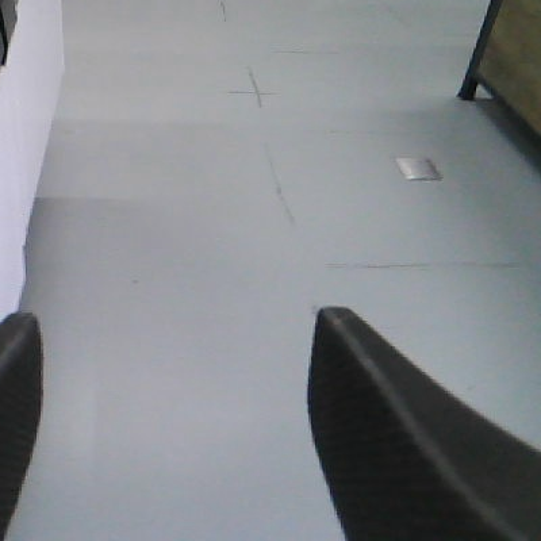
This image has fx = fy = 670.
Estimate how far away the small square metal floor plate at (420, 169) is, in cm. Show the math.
Real size ~ 11.9 cm
Endpoints: (399, 169), (436, 169)
Size in pixels = 436 - 399 = 37 px
Depth = focal length * real size / size in pixels = 670 * 11.9 / 37 = 215.5 cm
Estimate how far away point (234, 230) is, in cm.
182.1
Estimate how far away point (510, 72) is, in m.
2.266
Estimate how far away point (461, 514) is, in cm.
6.7
